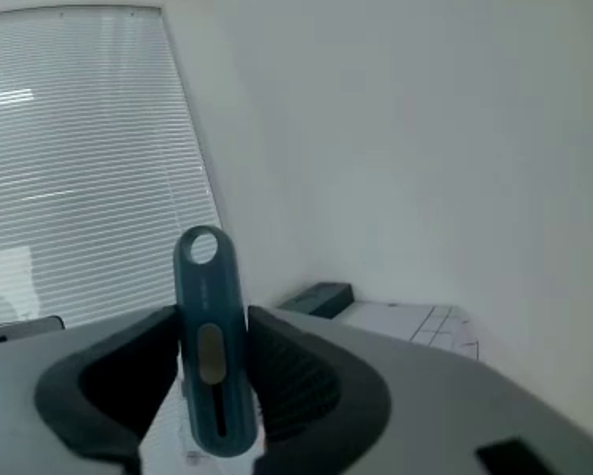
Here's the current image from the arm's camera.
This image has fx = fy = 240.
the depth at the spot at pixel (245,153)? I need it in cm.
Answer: 95.1 centimeters
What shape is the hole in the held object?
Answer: Round
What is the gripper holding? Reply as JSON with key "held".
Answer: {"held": "teal utility knife"}
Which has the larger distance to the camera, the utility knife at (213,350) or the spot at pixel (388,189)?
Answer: The spot at pixel (388,189)
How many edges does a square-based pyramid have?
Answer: Eight edges
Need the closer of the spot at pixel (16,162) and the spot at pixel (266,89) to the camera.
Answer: The spot at pixel (16,162)
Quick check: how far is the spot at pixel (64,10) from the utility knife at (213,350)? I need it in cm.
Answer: 145.3 centimeters
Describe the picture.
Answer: A gripper holds up a teal utility knife with a slider, in front of a pale wall, a window with closed blinds, and a surface with a dark box and paper with lines on it.
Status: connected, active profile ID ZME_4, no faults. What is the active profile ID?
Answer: ZME_4
